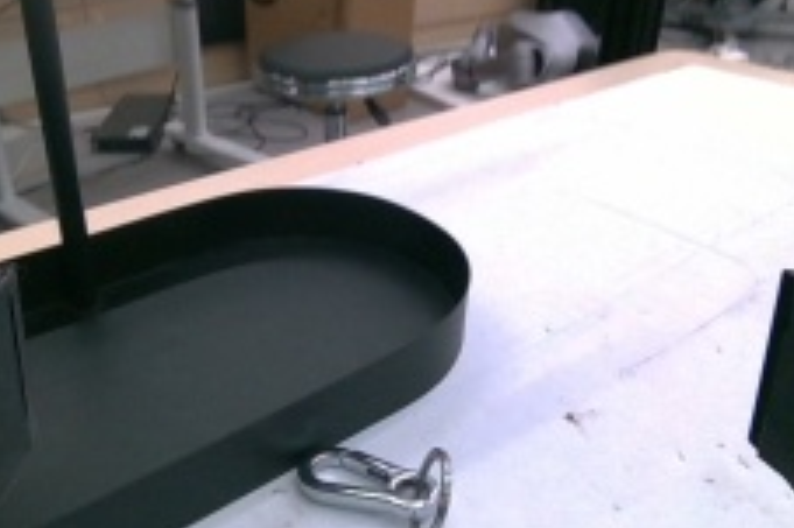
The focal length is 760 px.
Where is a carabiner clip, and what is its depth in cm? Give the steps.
Location: (410, 491)
Opposite edges: (306, 496), (449, 496)
Size in pixels = 449 − 306 = 143 px
Real size ≈ 4.7 cm
Depth = focal length × real size / size in pixels = 760 × 4.7 / 143 = 25.0 cm
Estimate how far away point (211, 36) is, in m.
2.686
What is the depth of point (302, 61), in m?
1.459
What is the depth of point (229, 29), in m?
2.715
